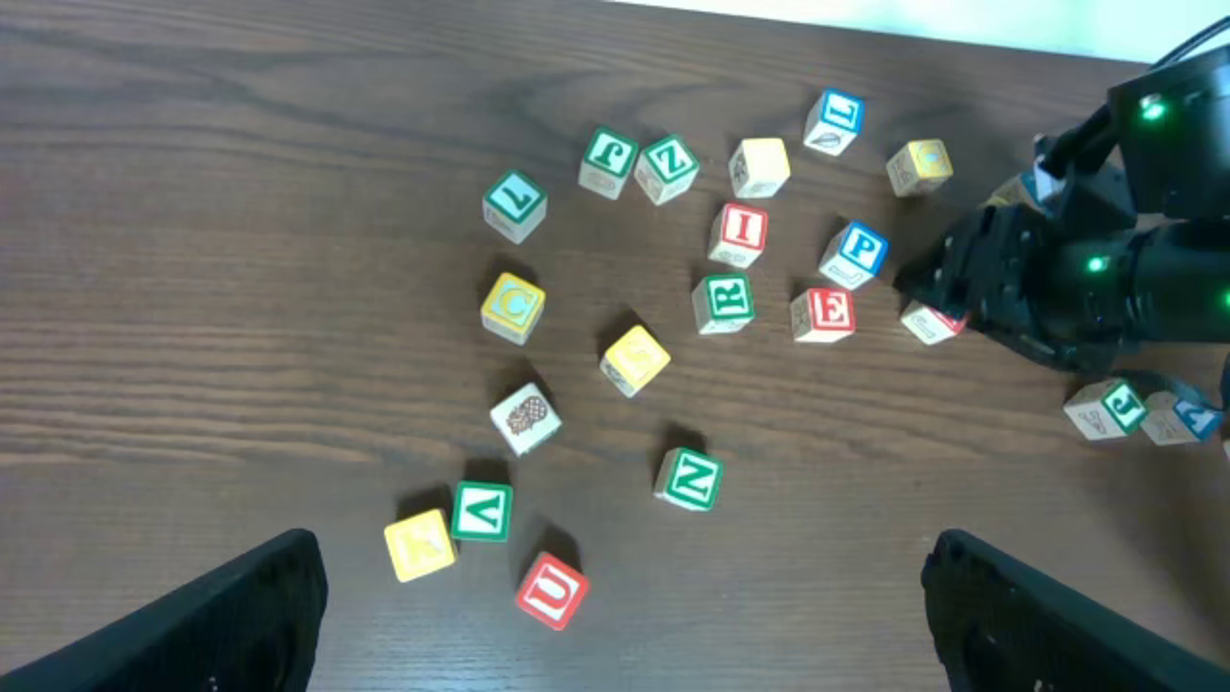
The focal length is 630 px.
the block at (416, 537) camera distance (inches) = 13
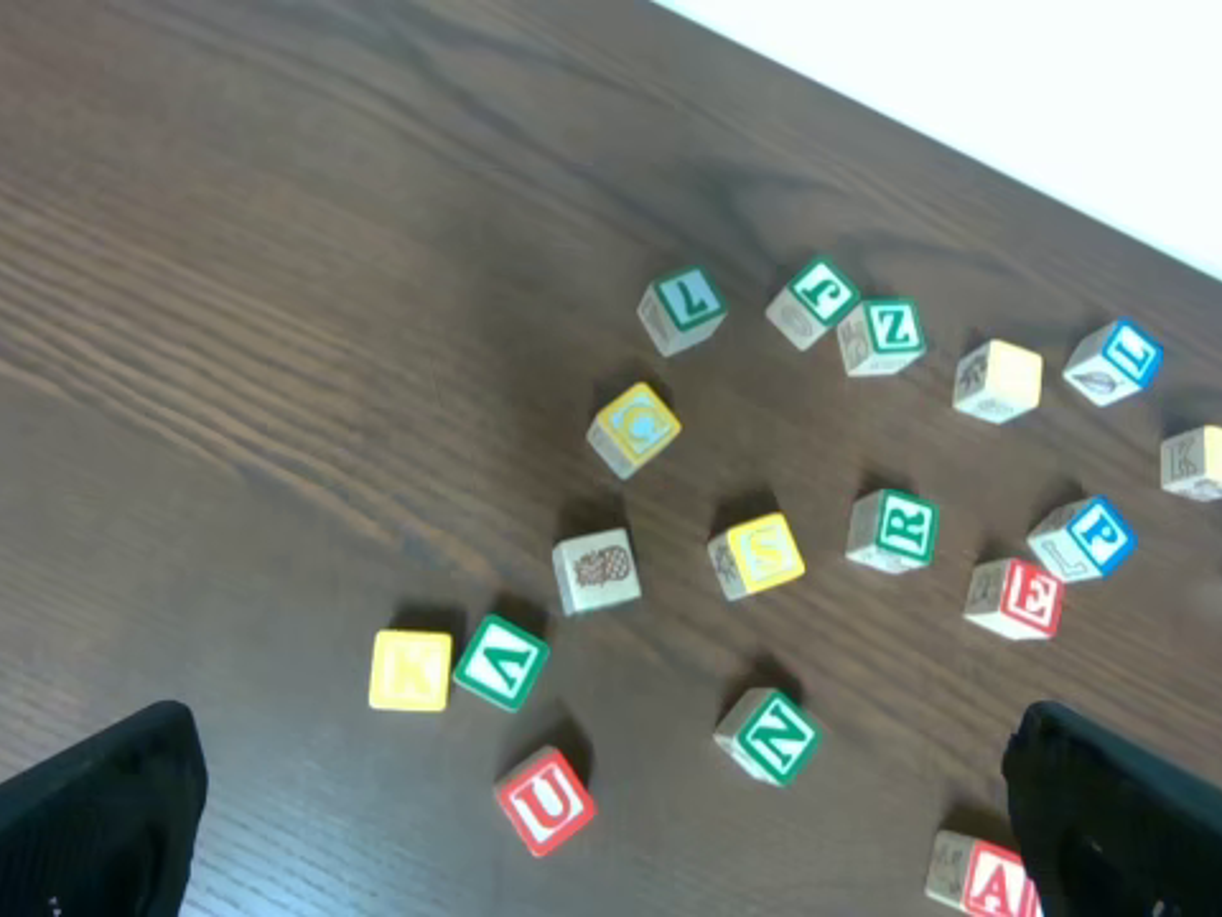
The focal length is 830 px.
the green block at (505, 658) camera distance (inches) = 13
